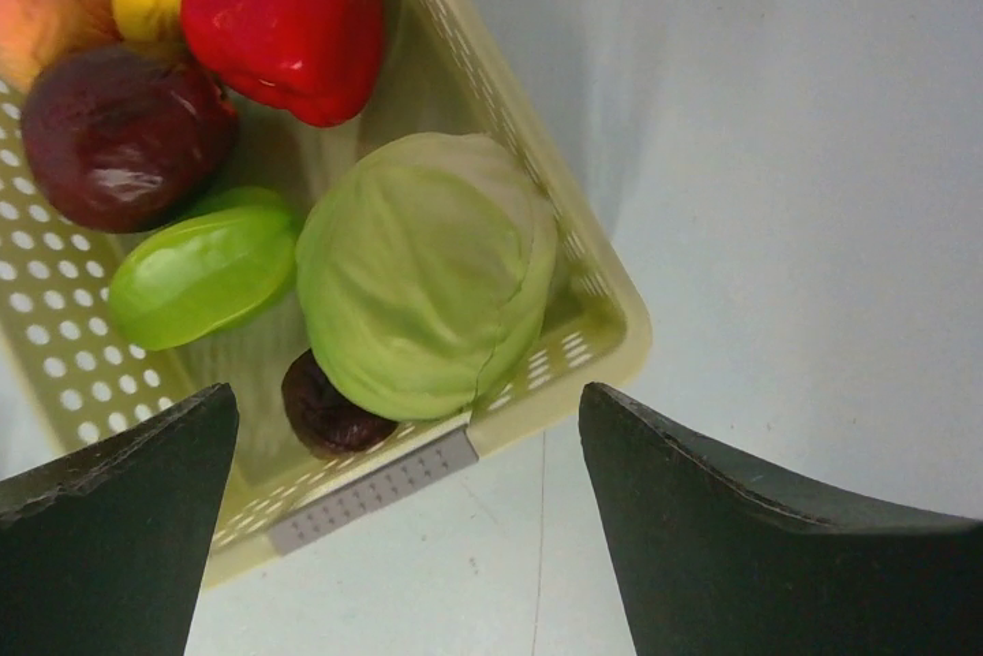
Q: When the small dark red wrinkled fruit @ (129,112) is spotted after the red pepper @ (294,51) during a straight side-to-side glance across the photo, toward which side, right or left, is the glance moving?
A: left
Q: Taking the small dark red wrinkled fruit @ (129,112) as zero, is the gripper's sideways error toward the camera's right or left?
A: right
